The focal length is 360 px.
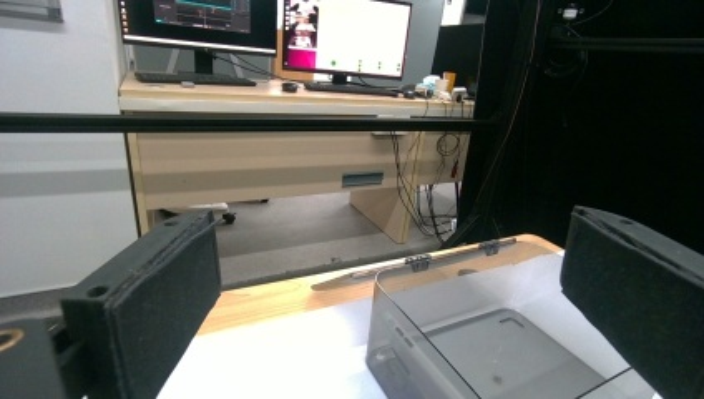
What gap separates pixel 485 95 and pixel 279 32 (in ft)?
3.130

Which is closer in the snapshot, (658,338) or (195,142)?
(658,338)

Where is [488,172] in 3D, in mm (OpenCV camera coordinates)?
(562, -114, 1489)

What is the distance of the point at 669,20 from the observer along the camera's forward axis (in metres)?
1.054

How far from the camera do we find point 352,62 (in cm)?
175.7

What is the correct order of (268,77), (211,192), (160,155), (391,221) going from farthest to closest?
1. (391,221)
2. (268,77)
3. (211,192)
4. (160,155)

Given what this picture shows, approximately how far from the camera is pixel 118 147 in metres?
1.152

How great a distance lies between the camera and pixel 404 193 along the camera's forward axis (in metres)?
1.795

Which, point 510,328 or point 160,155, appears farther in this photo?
point 160,155

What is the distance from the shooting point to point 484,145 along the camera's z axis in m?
1.478

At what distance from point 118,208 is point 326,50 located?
1108 millimetres

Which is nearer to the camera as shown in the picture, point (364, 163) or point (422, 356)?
point (422, 356)

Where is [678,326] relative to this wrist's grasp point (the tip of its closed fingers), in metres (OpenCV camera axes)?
(0.049, 0.016, -0.049)

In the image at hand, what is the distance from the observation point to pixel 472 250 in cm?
40.1

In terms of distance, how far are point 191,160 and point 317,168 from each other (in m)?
0.493

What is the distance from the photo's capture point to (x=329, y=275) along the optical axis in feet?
1.724

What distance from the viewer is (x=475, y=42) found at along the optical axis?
1.874m

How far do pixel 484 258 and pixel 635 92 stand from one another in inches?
47.50

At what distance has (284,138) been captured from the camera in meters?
1.408

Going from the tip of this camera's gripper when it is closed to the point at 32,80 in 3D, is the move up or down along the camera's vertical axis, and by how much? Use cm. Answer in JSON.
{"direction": "up", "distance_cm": 33.7}

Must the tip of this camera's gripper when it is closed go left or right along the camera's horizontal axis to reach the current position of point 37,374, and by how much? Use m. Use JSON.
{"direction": "left", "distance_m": 0.049}

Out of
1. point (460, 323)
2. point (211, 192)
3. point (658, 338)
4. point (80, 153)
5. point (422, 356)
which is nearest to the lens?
point (658, 338)

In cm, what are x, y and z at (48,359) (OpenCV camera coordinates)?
(-4.0, 2.1, 4.7)

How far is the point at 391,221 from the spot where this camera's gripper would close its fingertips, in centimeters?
183.5

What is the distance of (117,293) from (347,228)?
196.6cm

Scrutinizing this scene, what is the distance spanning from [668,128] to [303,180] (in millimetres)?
1280

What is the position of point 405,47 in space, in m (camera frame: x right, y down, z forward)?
(0.267, -0.765, 1.808)
